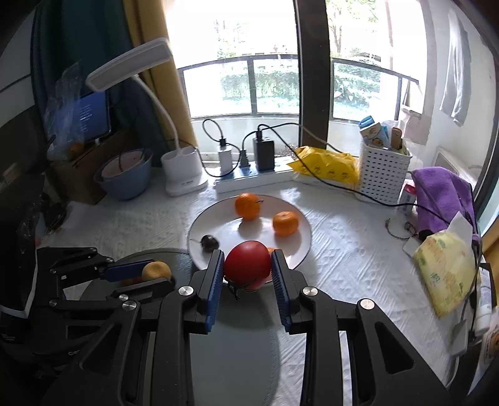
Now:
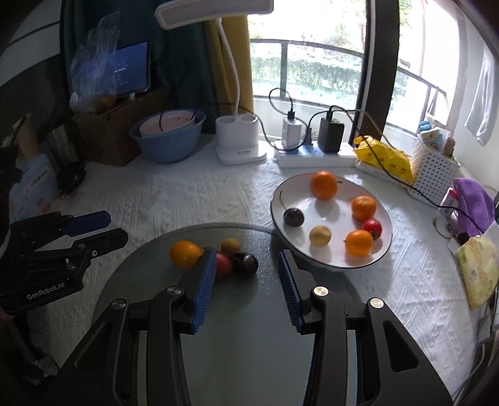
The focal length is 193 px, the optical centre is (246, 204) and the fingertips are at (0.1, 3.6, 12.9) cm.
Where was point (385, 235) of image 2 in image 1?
[303, 249]
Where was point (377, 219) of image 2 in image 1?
[300, 233]
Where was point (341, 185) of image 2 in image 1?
[263, 203]
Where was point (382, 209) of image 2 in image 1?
[306, 222]
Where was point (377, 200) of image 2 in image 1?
[302, 213]
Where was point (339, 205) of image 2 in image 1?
[263, 223]
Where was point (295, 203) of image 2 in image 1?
[219, 227]
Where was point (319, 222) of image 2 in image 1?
[239, 242]
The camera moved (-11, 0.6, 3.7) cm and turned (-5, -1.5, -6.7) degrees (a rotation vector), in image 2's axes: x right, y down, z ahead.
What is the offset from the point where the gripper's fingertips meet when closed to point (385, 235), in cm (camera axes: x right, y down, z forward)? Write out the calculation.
Same point in image 1: (303, 249)
Lens distortion: too large to triangulate
Depth ≈ 20.5 cm
Right of the camera ≈ 18.6 cm
Down from the camera ≈ 4.2 cm
Offset = (right, down, depth) - fingertips = (18.6, 4.2, 20.5) - (0.1, 3.6, 12.9) = (18.5, 0.6, 7.6) cm
Between the fingers? no
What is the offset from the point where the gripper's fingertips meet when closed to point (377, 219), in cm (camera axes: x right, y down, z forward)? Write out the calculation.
Same point in image 1: (300, 233)
Lens distortion: too large to triangulate
Depth ≈ 23.4 cm
Right of the camera ≈ 19.3 cm
Down from the camera ≈ 2.3 cm
Offset = (right, down, depth) - fingertips = (19.3, 2.3, 23.4) - (0.1, 3.6, 12.9) = (19.2, -1.3, 10.5) cm
Between the fingers? no
